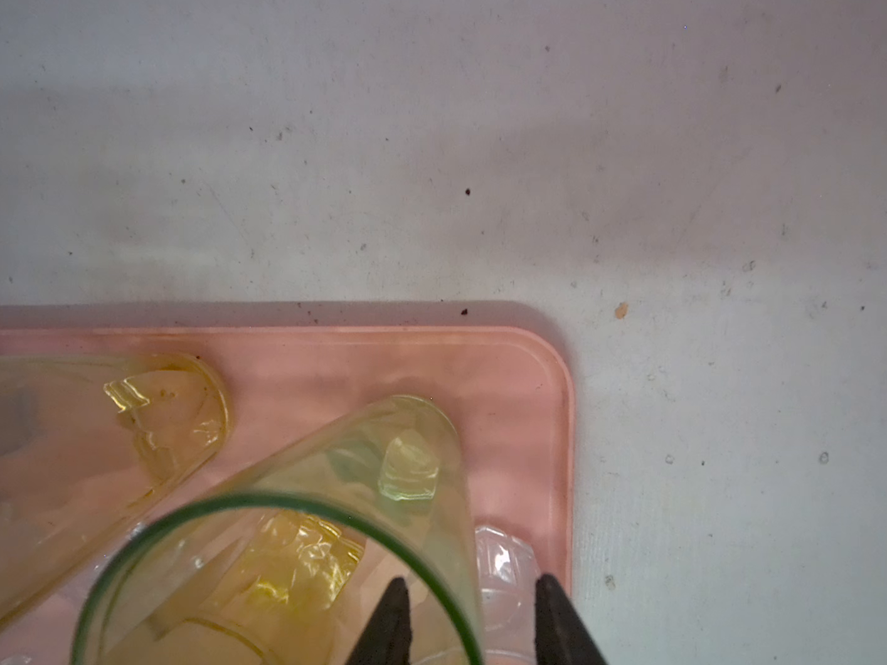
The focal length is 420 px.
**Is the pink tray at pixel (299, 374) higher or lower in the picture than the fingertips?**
The pink tray at pixel (299, 374) is higher in the picture.

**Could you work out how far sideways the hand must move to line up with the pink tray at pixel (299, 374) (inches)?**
It's 3.5 inches left.

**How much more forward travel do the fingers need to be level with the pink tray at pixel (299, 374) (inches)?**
Still 5.1 inches.

